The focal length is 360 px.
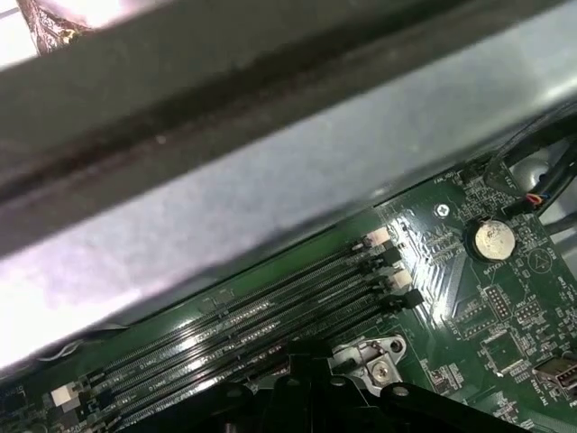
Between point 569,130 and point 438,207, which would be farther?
point 569,130

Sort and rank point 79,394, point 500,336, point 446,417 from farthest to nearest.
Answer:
point 500,336, point 79,394, point 446,417

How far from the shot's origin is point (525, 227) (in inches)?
7.11

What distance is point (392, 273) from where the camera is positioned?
6.20 inches

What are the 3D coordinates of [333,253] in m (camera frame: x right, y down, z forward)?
(0.022, 0.016, 0.174)

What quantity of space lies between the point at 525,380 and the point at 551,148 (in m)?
0.129

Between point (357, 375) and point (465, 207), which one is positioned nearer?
point (357, 375)

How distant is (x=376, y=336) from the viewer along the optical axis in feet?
0.553

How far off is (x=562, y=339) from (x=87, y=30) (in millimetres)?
304

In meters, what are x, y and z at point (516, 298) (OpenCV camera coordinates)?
(0.113, 0.038, 0.175)

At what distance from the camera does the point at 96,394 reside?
0.154 metres

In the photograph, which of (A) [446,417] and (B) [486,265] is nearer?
(A) [446,417]

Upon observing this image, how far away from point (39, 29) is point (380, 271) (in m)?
0.236

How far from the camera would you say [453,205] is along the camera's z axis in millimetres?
181

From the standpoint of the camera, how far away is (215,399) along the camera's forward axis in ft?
0.332

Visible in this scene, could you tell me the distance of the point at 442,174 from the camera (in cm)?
18.3

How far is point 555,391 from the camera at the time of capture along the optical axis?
0.168m

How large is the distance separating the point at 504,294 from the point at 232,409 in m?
0.146

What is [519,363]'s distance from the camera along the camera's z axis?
17.0cm

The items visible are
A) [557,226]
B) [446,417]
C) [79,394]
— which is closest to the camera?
[446,417]

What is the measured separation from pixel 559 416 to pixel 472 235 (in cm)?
9.3

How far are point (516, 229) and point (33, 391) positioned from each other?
0.806ft

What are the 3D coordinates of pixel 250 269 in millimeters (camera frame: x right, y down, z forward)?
(-18, 23, 172)
